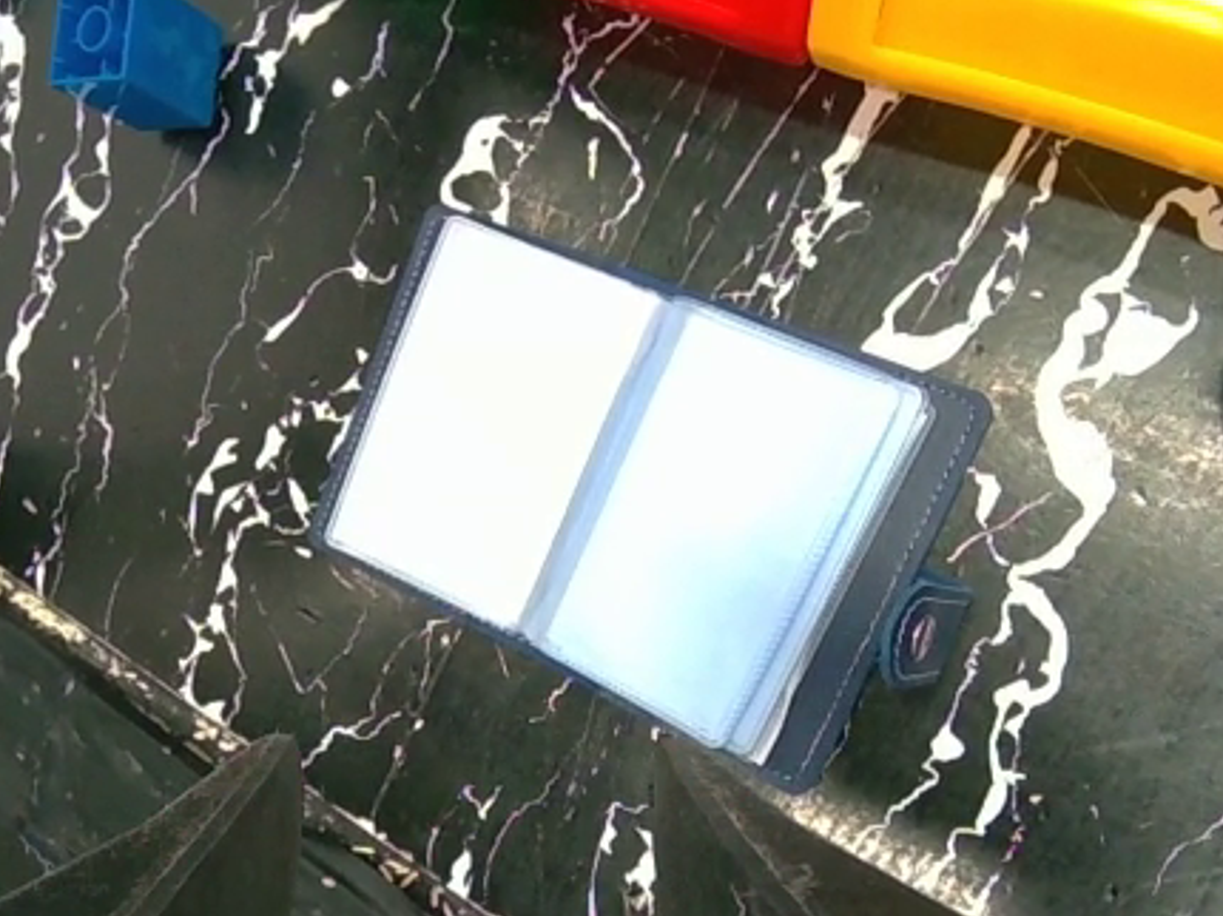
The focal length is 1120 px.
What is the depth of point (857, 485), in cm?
25.8
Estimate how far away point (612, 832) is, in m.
0.30
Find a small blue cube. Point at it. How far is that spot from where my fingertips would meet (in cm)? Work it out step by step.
Where the fingertips would meet: at (473, 763), depth ≈ 14.9 cm
Small blue cube: at (137, 49), depth ≈ 32.6 cm
Ahead = object depth − fingertip depth = 32.6 − 14.9 = 17.7 cm
Right of the fingertips ≈ -10.1 cm
Down from the fingertips ≈ -18.6 cm
Straight-line distance = √(ahead² + right² + down²) = √(17.7² + (-10.1)² + (-18.6)²) = 27.6 cm
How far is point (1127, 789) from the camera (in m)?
0.24
